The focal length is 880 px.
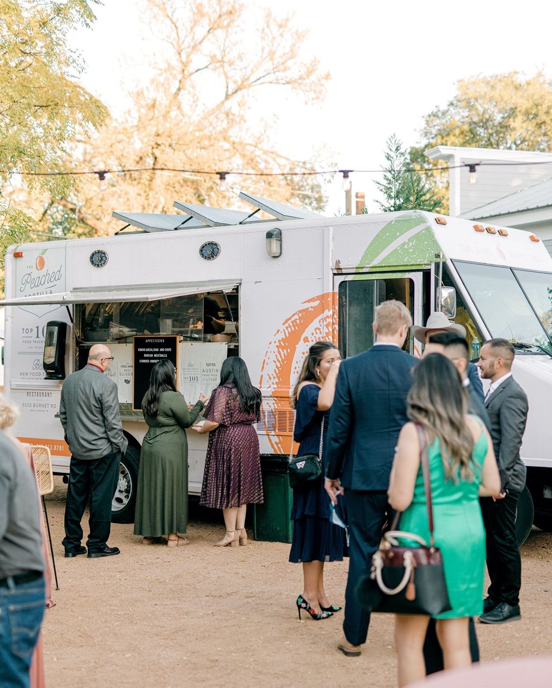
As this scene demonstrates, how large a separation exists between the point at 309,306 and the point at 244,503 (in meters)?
1.91

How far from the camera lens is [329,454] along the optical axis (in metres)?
4.77

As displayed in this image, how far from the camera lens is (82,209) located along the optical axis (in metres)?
26.3

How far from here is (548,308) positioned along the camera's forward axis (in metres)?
7.92

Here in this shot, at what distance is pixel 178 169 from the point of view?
2409cm

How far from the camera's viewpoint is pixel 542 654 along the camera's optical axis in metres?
5.05

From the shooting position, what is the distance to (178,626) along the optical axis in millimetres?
5695

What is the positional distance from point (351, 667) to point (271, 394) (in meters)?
3.66

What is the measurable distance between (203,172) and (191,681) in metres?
19.0

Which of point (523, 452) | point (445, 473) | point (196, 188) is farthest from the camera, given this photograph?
point (196, 188)

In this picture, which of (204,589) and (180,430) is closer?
(204,589)

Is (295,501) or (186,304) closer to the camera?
(295,501)

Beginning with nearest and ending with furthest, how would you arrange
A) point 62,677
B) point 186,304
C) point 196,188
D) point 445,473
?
1. point 445,473
2. point 62,677
3. point 186,304
4. point 196,188

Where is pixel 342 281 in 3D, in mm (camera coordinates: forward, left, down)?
(7867, -599, -562)

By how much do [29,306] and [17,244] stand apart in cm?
99

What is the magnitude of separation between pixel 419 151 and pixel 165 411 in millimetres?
33633

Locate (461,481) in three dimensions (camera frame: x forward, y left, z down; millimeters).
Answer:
(3443, -728, 542)

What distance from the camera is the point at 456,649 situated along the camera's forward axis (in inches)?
139

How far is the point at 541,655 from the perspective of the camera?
502 cm

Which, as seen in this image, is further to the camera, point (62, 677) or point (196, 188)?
point (196, 188)

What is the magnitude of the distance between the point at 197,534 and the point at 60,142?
8410 millimetres

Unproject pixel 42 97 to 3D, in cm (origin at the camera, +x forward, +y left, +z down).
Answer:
(1433, 382, -403)

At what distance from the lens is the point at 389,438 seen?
4605 mm
